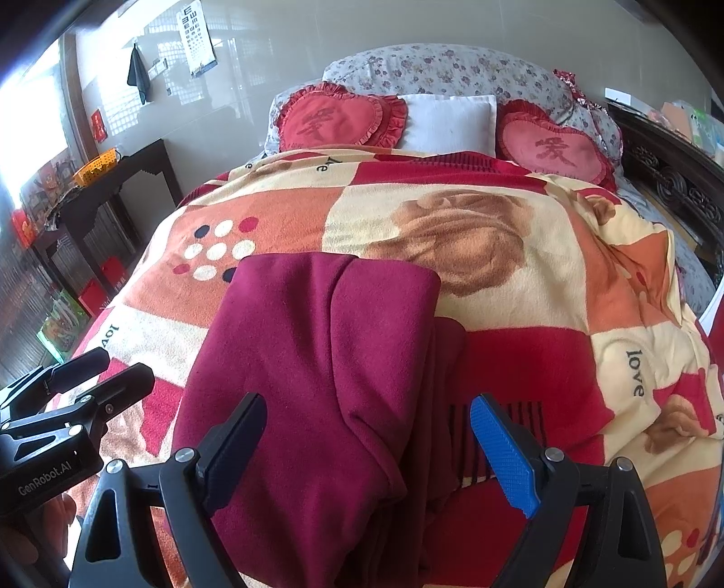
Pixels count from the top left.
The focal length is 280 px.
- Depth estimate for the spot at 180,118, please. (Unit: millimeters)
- About 1017 millimeters.
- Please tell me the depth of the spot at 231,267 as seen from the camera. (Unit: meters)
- 0.339 meters.
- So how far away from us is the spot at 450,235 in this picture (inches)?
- Around 10.5 inches.
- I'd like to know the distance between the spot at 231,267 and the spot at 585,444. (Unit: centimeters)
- 43.9 centimeters
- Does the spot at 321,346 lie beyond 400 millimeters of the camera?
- no
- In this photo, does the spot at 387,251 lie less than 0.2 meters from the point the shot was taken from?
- no
